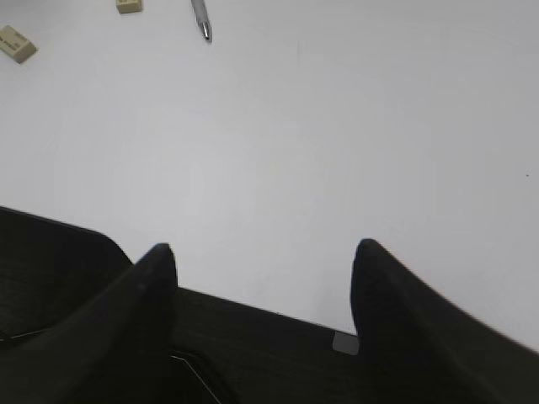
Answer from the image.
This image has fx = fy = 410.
Q1. Determine if the end effector, advanced 40 cm along its pointing direction, would still be short of the yellow eraser near (15, 45).
A1. No.

Q2. Looking at this wrist-camera photo, should the end effector go up or down to be pointed right at the yellow eraser near (15, 45)?
A2. Up.

Q3. Would the gripper have to move left or right to meet the yellow eraser near (15, 45)?
A3. Left.

